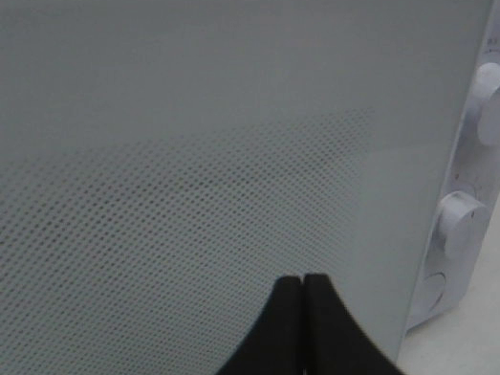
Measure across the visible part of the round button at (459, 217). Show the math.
Physical size: about 3.1 cm
Edge pixels: (439, 243), (474, 199)
Apparent size = sqrt((474 - 439)^2 + (243 - 199)^2) = 56 px
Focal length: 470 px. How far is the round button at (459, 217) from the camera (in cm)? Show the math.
Distance from the camera = focal length * physical size / apparent size = 470 * 3.1 / 56 = 26.0 cm
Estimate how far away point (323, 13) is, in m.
0.14
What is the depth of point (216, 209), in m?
0.15
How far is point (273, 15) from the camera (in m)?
0.13
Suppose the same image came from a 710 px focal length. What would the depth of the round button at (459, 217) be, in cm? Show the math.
Distance from the camera = focal length * physical size / apparent size = 710 * 3.1 / 56 = 39.3 cm
